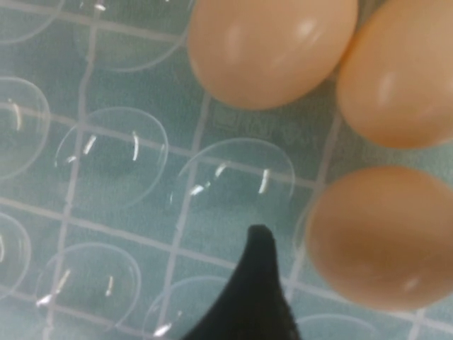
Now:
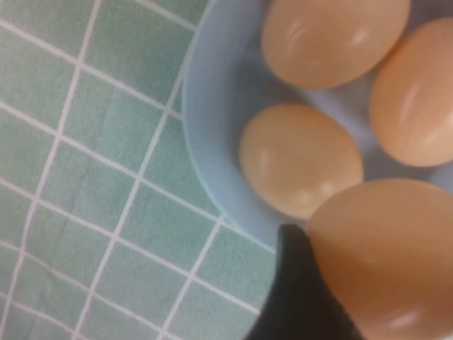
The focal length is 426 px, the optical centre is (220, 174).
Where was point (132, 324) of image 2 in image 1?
out of view
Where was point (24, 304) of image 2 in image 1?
out of view
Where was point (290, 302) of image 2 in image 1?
on the gripper
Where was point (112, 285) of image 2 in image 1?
out of view
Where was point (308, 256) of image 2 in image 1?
on the gripper
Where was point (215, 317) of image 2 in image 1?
out of view
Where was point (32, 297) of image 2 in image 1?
out of view
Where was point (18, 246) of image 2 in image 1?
out of view
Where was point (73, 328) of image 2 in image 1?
out of view
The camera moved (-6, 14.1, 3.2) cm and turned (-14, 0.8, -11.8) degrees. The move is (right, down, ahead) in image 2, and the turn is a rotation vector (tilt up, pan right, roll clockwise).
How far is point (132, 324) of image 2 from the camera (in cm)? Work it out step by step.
In image 1: out of view, so can't triangulate
Estimated depth ≈ 26.1 cm
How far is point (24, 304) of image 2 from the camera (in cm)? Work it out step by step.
In image 1: out of view, so can't triangulate
Estimated depth ≈ 27.4 cm
